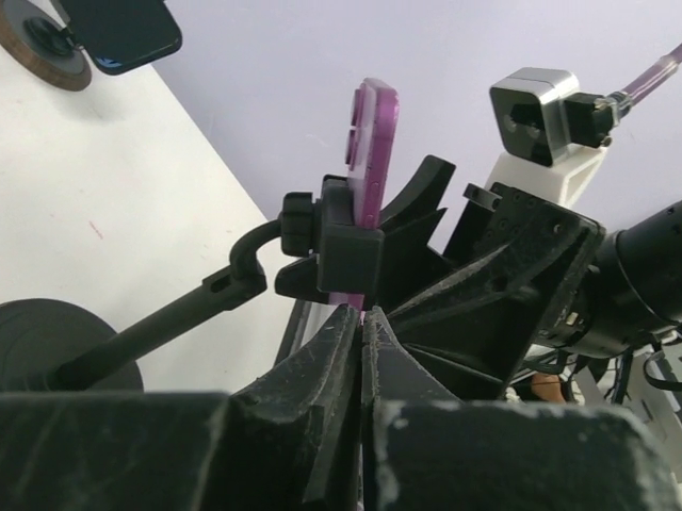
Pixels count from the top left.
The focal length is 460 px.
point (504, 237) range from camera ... 21.8 centimeters.
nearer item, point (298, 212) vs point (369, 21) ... Point (298, 212).
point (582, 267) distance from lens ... 17.9 centimeters.
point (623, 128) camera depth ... 66.8 centimeters.
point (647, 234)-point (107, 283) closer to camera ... Point (647, 234).
